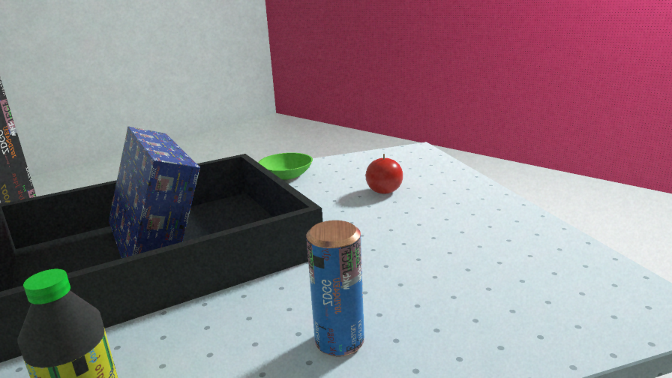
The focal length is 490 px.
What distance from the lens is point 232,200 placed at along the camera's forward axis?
897 millimetres

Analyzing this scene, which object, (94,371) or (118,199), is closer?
(94,371)

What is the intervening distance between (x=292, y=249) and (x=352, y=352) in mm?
199

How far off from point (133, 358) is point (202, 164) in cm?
41.2

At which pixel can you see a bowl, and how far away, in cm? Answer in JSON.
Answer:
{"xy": [287, 163], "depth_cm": 104.7}

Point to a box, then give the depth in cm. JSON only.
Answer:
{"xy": [151, 193], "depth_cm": 60.8}

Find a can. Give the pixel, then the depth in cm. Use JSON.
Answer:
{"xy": [336, 286], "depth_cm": 47.2}

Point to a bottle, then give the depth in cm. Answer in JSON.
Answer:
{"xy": [62, 331], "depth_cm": 38.4}

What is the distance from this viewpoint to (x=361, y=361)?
50.0cm

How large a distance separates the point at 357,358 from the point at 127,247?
0.346 meters

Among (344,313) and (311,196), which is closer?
(344,313)

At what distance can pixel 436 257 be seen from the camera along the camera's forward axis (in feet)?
2.236

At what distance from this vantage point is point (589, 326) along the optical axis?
532 mm

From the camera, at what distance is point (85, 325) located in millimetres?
396

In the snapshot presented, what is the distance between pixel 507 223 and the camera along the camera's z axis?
2.509 ft

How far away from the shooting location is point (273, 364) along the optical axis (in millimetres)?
502

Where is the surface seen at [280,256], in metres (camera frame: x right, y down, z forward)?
(-0.075, 0.091, 0.663)

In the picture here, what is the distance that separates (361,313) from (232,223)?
372 millimetres

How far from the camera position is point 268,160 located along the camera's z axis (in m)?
1.035

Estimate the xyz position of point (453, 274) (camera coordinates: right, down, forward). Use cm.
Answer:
(15.2, 11.1, 63.9)

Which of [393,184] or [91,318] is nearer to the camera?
[91,318]
